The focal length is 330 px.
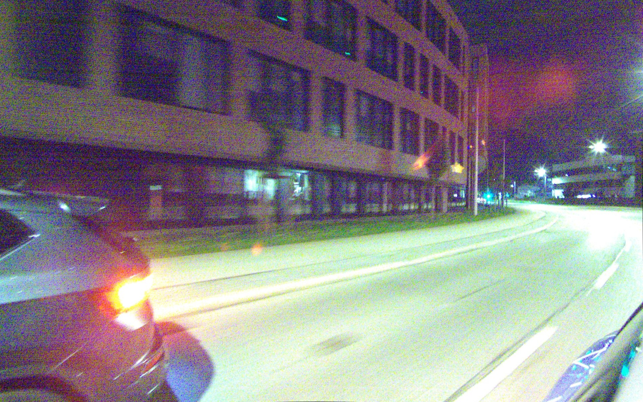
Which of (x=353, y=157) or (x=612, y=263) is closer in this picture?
(x=612, y=263)

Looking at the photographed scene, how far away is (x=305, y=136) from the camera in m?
15.6

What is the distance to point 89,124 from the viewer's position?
396 inches

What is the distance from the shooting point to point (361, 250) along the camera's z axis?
8667mm

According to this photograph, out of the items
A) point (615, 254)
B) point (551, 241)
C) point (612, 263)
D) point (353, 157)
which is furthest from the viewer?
point (353, 157)

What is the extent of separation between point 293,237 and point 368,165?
30.8 feet

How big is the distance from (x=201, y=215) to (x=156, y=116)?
4.50 meters

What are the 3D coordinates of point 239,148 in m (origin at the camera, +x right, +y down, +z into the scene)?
(-3.10, -1.87, 13.27)

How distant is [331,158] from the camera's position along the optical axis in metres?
16.7

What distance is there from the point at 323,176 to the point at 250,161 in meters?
4.86

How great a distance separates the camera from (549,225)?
715 inches

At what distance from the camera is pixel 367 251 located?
8.58 meters

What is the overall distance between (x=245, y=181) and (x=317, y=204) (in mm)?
4635

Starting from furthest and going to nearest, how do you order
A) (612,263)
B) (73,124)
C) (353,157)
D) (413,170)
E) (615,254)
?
(413,170) > (353,157) > (73,124) > (615,254) > (612,263)

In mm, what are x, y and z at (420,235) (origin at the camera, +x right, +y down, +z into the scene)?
(3712, 1320, 11943)

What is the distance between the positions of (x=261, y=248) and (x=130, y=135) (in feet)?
19.0

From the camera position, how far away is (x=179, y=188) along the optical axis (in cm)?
1503

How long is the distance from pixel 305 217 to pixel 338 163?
3.39 m

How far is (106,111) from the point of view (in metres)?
10.3

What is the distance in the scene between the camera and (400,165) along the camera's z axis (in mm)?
21203

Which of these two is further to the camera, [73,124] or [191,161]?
[191,161]

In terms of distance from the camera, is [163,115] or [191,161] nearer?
[163,115]

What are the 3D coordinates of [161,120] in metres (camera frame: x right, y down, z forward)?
(-5.34, -2.51, 11.38)
